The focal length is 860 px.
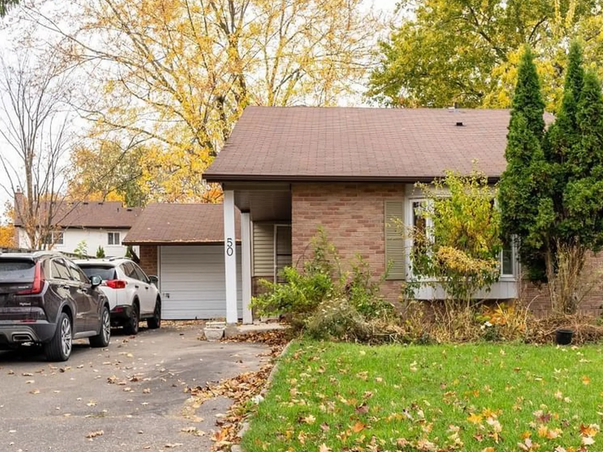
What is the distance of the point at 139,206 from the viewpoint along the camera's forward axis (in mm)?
63874

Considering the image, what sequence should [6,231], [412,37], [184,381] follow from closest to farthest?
[184,381]
[412,37]
[6,231]

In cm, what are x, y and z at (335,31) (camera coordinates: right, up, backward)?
(132, 717, -3249)

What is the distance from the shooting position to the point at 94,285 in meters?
16.5

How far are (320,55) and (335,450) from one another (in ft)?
87.5

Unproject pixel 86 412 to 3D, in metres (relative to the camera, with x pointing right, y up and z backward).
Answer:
(-2.31, -2.04, -9.68)

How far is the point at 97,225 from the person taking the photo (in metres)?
67.0

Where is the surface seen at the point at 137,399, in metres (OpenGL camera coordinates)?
(-1.92, -2.07, -10.44)

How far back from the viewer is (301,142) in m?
19.4

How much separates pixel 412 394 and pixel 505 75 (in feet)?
73.2

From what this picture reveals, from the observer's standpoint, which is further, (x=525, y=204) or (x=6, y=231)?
(x=6, y=231)

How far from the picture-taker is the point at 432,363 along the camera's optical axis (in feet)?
37.0

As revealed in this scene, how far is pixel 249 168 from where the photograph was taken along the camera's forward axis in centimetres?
1743

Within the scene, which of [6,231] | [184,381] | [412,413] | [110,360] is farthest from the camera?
[6,231]

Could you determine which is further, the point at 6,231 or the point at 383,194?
the point at 6,231

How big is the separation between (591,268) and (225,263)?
831 cm

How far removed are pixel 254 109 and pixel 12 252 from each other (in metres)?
9.43

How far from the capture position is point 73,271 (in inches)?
617

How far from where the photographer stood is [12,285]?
13480 mm

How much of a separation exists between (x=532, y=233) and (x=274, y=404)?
26.7 feet

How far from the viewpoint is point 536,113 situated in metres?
15.5

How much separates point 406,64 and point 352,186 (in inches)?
602

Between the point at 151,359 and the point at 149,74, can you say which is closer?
the point at 151,359
